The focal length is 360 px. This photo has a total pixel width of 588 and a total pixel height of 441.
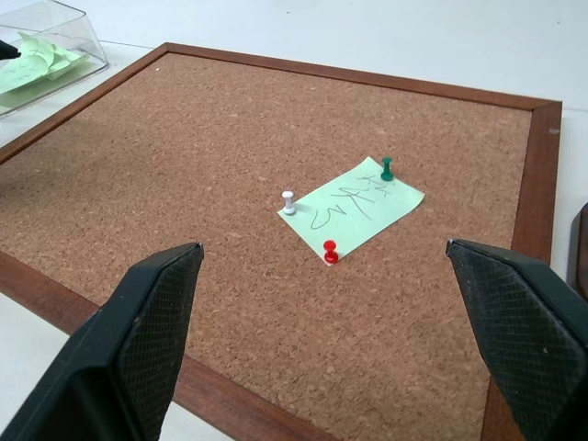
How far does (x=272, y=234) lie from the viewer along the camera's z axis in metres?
0.210

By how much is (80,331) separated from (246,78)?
1.038 feet

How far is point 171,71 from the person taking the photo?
36.4 centimetres

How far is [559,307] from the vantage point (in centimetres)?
6.3

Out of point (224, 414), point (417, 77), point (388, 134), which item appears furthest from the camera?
point (417, 77)

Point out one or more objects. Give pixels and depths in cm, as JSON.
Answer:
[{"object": "green note", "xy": [353, 209], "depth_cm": 21.7}]

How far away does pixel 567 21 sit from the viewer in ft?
1.151

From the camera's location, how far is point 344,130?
27.2 cm

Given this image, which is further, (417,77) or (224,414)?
(417,77)

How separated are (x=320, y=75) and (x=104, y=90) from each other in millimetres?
208

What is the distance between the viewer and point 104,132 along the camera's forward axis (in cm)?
30.0

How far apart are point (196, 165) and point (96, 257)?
3.56 inches

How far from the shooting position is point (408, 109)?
0.282 metres

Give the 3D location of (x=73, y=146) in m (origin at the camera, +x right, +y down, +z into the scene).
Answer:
(-0.175, -0.060, 0.291)

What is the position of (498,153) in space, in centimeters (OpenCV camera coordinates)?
(14.0, -4.4, 23.8)

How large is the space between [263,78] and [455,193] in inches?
8.16

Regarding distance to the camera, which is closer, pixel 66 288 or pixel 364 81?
pixel 66 288

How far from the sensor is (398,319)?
0.553 ft
